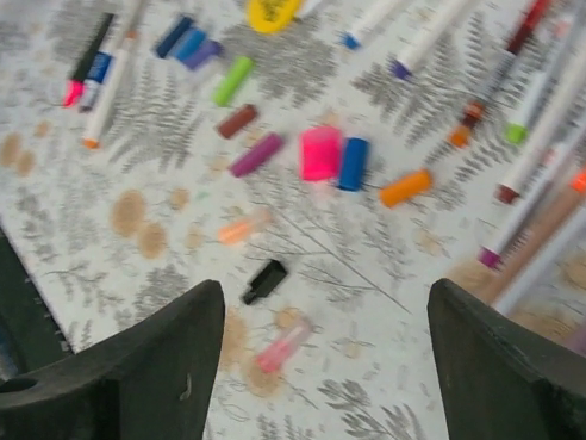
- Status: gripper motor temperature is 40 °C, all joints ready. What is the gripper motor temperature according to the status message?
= The gripper motor temperature is 40 °C.
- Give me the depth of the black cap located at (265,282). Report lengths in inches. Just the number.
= 13
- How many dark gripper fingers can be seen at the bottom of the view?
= There are two dark gripper fingers.
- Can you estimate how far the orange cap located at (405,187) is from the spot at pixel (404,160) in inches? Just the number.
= 1
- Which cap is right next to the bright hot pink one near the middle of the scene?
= A blue cap is right next to the bright hot pink one.
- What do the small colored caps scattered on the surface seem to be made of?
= Plastic
